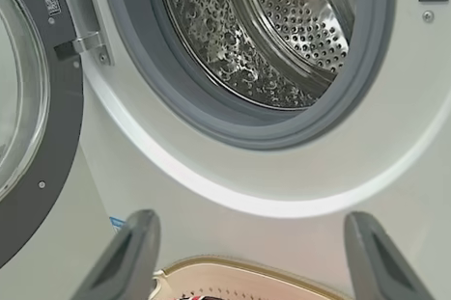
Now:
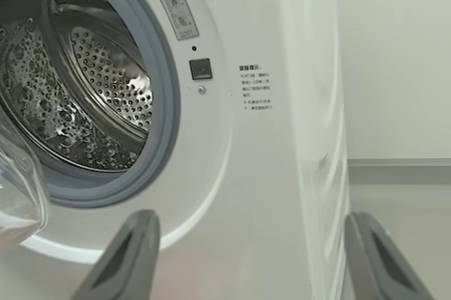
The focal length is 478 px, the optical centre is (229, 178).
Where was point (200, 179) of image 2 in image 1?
[396, 135]
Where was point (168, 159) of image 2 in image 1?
[360, 102]
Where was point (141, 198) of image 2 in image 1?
[317, 145]
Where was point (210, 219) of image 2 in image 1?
[399, 187]
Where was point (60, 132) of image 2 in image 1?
[222, 56]
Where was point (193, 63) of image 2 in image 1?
out of view
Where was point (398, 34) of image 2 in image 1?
out of view
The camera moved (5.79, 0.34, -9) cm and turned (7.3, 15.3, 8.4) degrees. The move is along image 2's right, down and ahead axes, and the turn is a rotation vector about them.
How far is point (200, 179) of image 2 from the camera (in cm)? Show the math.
In image 1: (396, 135)
Lens distortion: small
Corrected for the turn = (396, 135) rotated by (-7.3, -15.3, -8.4) degrees = (259, 183)
Disparity in x = 259 - 200 = 59 px
Pixels from centre = 259 - 229 = 30 px
Depth = (focal length * move right - pixels from centre * move ahead) / disparity = (478 * 5.79 - 30 * (-9)) / 59 = (2767.62 - (-270)) / 59 = 3037.62 / 59 = 51.5 cm
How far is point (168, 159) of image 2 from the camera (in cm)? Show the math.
In image 1: (360, 102)
Lens distortion: small
Corrected for the turn = (360, 102) rotated by (-7.3, -15.3, -8.4) degrees = (221, 157)
Disparity in x = 221 - 168 = 53 px
Pixels from centre = 221 - 229 = -8 px
Depth = (focal length * move right - pixels from centre * move ahead) / disparity = (478 * 5.79 - (-8) * (-9)) / 53 = (2767.62 - 72) / 53 = 2695.62 / 53 = 50.9 cm
